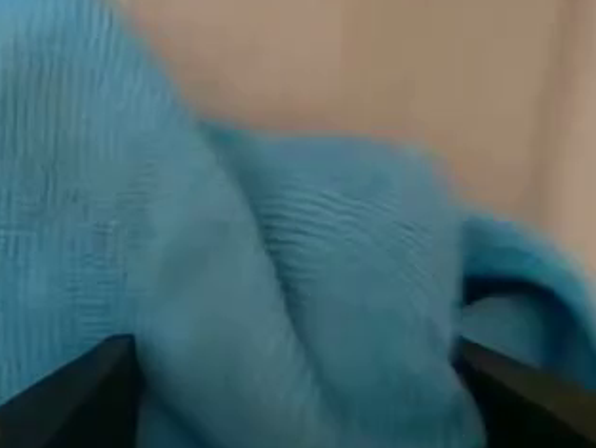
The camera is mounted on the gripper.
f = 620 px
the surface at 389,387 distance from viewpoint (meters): 0.093
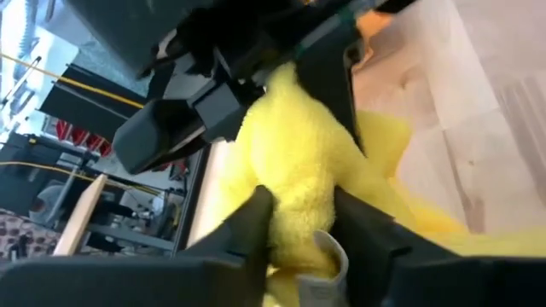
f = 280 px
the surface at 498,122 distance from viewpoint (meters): 0.231
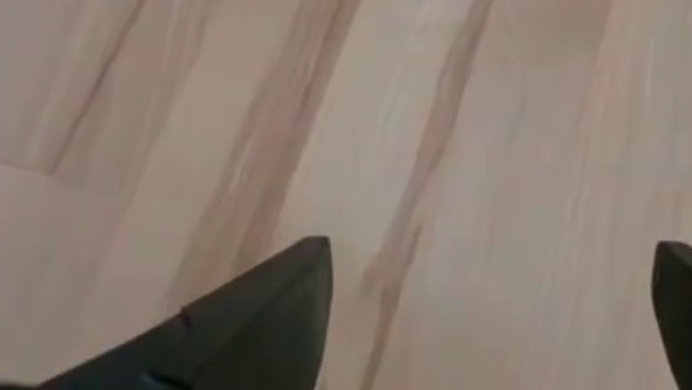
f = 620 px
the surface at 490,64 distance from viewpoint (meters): 0.223
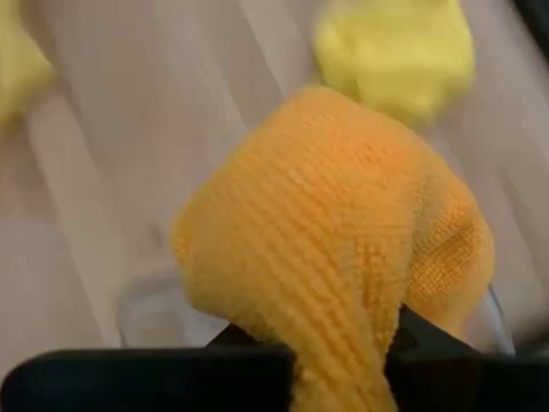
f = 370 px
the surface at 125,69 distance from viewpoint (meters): 0.371
